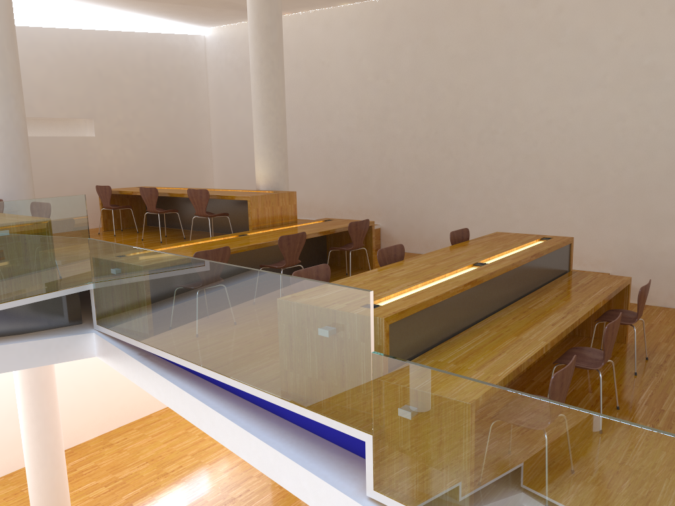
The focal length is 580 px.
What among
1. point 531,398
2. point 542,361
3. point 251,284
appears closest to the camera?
point 531,398

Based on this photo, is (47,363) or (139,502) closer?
(47,363)

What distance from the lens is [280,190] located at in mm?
7484

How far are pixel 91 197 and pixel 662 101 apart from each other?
7.69 meters

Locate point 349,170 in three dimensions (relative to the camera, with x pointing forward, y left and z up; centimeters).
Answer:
(875, -17, 123)

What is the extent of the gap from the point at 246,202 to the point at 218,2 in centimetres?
302

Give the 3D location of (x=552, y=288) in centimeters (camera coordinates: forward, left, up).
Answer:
(485, -178, -29)

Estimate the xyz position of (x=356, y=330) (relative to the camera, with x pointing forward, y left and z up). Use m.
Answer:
(3.01, -0.10, -0.40)

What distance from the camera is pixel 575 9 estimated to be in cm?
647

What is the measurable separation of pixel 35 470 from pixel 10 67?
14.7 ft

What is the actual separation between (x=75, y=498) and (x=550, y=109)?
25.3 feet

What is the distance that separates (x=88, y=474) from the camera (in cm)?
820

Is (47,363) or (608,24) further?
(608,24)

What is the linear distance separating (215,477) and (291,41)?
6.53m

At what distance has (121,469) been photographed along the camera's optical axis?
832 centimetres

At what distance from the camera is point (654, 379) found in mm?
4438

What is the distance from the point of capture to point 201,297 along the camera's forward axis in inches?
156

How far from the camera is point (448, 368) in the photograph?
3.15 meters

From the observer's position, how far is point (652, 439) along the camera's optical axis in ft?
6.88

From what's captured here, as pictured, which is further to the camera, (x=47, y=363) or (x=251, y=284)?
(x=47, y=363)

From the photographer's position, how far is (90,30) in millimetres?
8640

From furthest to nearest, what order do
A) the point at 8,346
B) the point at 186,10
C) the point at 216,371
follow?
the point at 186,10, the point at 8,346, the point at 216,371

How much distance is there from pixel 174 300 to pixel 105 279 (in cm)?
106
